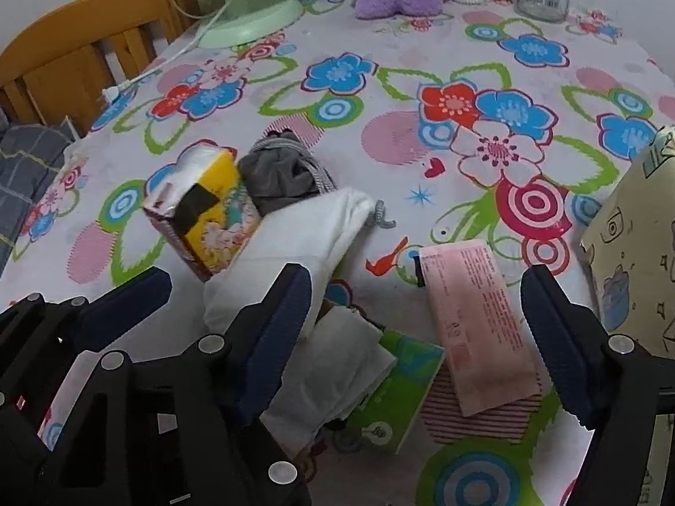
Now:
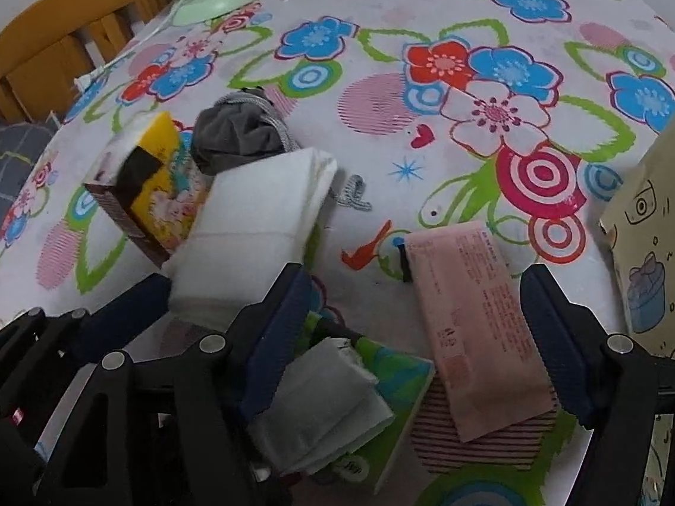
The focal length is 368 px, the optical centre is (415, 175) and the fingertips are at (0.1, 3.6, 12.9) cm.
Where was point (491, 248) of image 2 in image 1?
[490, 261]
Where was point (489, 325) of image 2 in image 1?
[488, 321]
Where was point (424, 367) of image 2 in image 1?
[437, 352]
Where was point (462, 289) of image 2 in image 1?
[466, 292]
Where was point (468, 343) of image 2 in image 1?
[470, 335]
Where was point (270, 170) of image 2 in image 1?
[311, 208]
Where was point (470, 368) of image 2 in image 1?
[472, 355]
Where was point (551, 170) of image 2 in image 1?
[542, 200]
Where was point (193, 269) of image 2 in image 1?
[234, 286]
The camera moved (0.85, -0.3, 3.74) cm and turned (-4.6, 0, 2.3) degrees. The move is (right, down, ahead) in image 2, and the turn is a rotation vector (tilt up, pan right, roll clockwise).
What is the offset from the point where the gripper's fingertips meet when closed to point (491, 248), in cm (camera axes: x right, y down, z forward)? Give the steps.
Same point in image 1: (490, 261)
Lens distortion: too large to triangulate
Depth ≈ 15.9 cm
Right of the camera ≈ 3.4 cm
Down from the camera ≈ 3.3 cm
Offset = (right, down, depth) - fingertips = (3.4, 3.3, 15.9) - (0.1, 3.6, 12.9) = (3.3, -0.3, 3.0) cm
Between the fingers? no
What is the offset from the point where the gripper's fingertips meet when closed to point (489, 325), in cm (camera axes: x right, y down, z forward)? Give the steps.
Same point in image 1: (488, 321)
Lens distortion: small
With the camera's turn undone = (488, 321) rotated by (4.6, 0, -2.3) degrees = (491, 285)
Shift in y = 285 - 325 = -40 px
Pixels from centre = 285 - 175 = 110 px
Depth = (focal length · move down - pixels from centre · move ahead) / shift = (368 · (-0.3) - 110 · 3.74) / (-40) = (-110.4 - 411.4) / (-40) = -521.8 / (-40) = 13.0 cm
Right of the camera ≈ 2.8 cm
Down from the camera ≈ 5.7 cm
Offset = (right, down, depth) - fingertips = (2.8, 5.7, 13.0) - (0.1, 3.6, 12.9) = (2.7, 2.1, 0.1) cm
Between the fingers? no
